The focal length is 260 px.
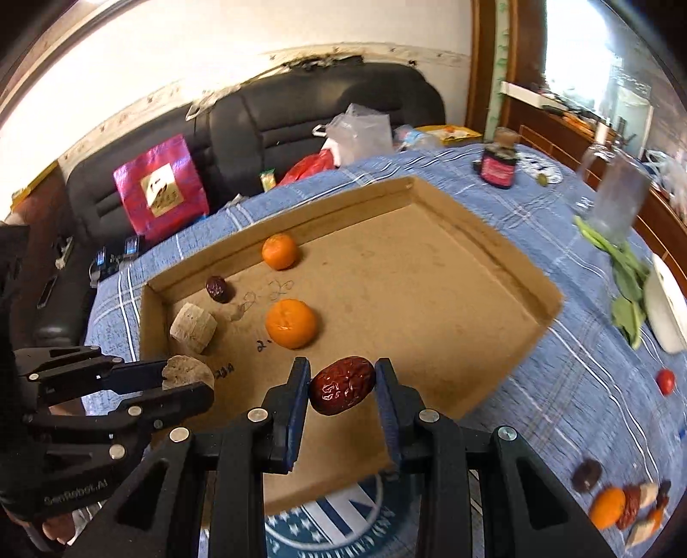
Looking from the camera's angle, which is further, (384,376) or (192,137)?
(192,137)

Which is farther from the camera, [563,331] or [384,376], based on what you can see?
[563,331]

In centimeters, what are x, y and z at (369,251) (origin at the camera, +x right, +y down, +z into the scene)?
(2.7, -4.1, 24.1)

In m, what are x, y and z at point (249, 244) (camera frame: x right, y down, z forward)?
(-0.082, -0.048, 0.228)

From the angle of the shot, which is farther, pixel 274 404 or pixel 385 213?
pixel 385 213

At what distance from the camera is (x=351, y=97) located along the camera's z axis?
853 mm

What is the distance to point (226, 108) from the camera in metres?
0.75

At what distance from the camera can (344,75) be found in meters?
0.80

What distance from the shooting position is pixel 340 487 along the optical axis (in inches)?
4.00

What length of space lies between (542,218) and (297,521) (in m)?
0.42

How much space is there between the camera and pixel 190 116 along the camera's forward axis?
27.26 inches

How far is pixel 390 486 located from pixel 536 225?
331 millimetres

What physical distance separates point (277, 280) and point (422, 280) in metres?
0.12

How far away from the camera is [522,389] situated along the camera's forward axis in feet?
0.50

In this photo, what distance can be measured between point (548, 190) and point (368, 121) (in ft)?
1.79

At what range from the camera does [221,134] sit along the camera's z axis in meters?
0.79

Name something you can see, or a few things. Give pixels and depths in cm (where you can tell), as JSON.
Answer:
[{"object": "wrinkled red date", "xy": [342, 385], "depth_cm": 10.6}, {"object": "blue tablecloth", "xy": [571, 386]}]

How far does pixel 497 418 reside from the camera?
0.14 meters
